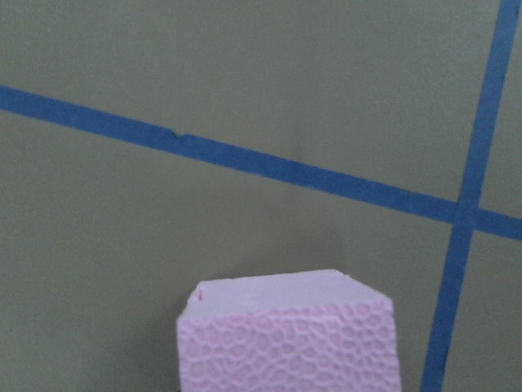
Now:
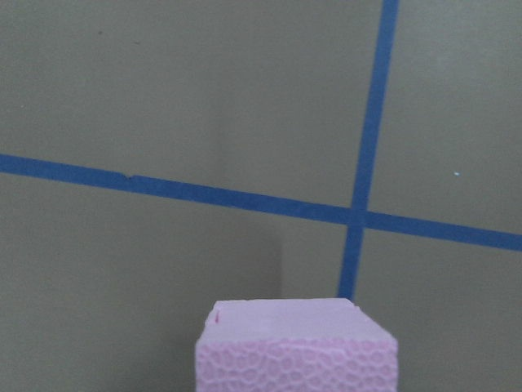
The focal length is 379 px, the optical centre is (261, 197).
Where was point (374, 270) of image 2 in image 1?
[482, 286]
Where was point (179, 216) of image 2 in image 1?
[239, 192]
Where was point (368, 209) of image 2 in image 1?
[480, 206]
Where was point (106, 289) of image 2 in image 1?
[137, 278]
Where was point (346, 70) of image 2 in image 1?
[464, 28]
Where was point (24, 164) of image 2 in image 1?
[45, 106]
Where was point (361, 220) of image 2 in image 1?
[471, 220]
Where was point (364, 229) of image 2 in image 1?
[474, 232]
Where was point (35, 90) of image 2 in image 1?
[69, 12]
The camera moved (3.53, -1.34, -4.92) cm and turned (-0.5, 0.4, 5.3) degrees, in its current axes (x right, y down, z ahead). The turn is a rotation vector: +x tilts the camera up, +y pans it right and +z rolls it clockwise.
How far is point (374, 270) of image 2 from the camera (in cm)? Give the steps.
Match in image 1: (482, 286)
Lens distortion: small
Without the rotation = (482, 286) rotated by (0.5, -0.4, -5.3) degrees = (485, 262)
Shift in x = 485 - 374 = 111 px
Pixels from centre = 485 - 261 = 224 px
Depth = (focal length * move right - pixels from centre * move ahead) / shift = (379 * 3.53 - 224 * (-4.92)) / 111 = (1337.87 - (-1102.08)) / 111 = 2439.95 / 111 = 22.0 cm
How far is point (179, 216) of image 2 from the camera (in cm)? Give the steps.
Match in image 1: (239, 192)
Lens distortion: small
Without the rotation = (239, 192) rotated by (0.5, -0.4, -5.3) degrees = (236, 191)
Shift in x = 236 - 179 = 57 px
Pixels from centre = 236 - 261 = -25 px
Depth = (focal length * move right - pixels from centre * move ahead) / shift = (379 * 3.53 - (-25) * (-4.92)) / 57 = (1337.87 - 123) / 57 = 1214.87 / 57 = 21.3 cm
